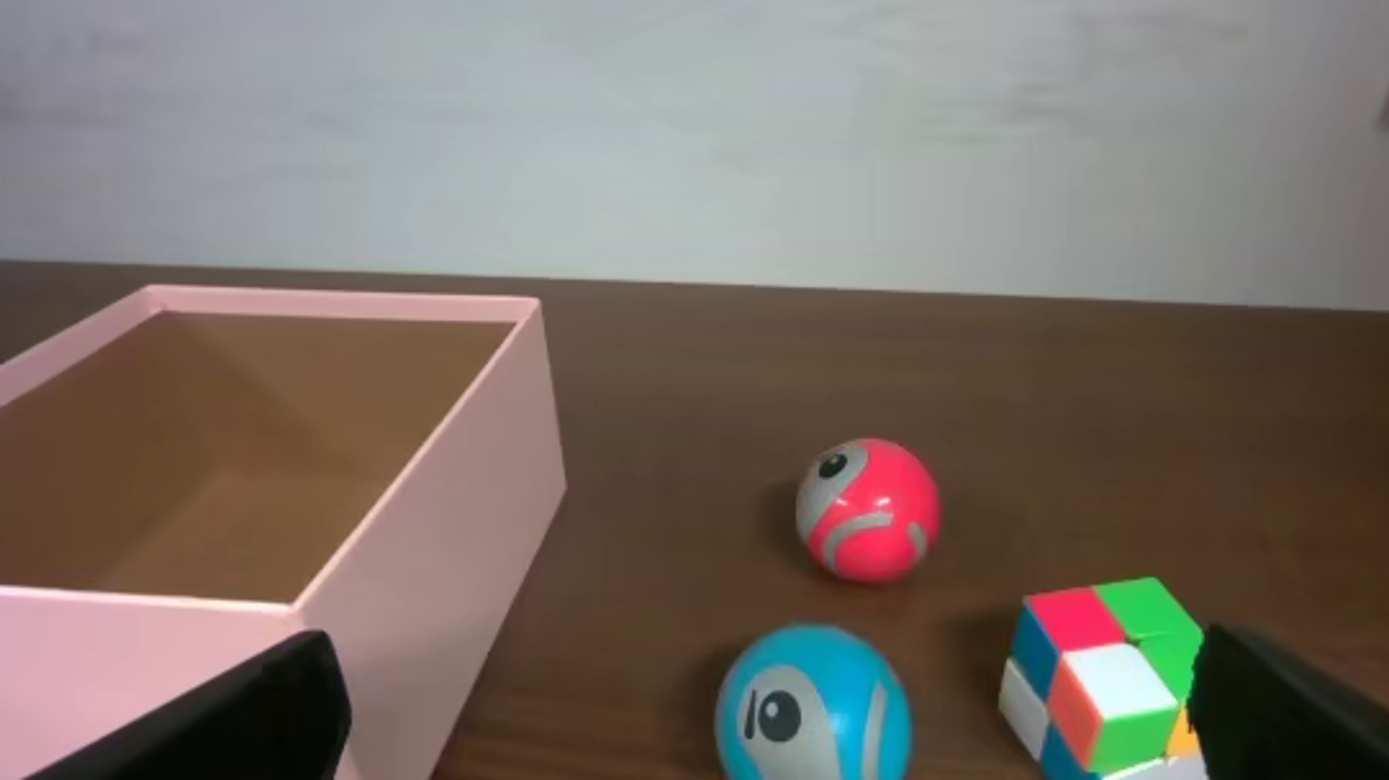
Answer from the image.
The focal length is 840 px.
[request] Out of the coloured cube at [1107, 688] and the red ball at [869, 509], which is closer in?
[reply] The coloured cube.
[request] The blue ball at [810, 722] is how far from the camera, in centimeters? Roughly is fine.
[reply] Approx. 23 centimeters.
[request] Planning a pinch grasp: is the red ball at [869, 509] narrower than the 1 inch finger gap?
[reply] Nope.
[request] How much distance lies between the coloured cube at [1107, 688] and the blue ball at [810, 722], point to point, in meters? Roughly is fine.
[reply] Approx. 0.09 meters.
